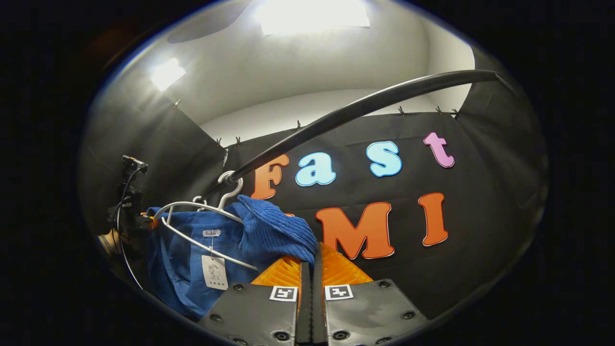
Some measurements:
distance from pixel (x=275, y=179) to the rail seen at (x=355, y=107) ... 92.2 centimetres
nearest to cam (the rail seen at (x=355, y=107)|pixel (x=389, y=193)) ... the rail seen at (x=355, y=107)
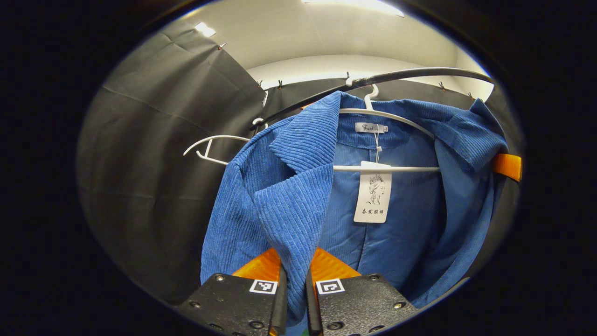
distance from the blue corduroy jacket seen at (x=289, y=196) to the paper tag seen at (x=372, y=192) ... 13.2 centimetres
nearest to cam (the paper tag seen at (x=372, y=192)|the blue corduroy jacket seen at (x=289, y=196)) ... the blue corduroy jacket
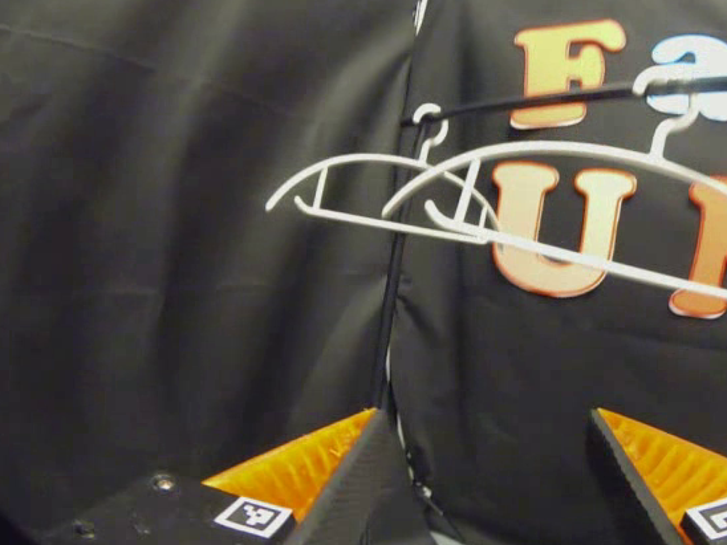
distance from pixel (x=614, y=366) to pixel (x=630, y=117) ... 60.6 centimetres
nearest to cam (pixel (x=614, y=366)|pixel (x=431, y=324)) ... pixel (x=614, y=366)
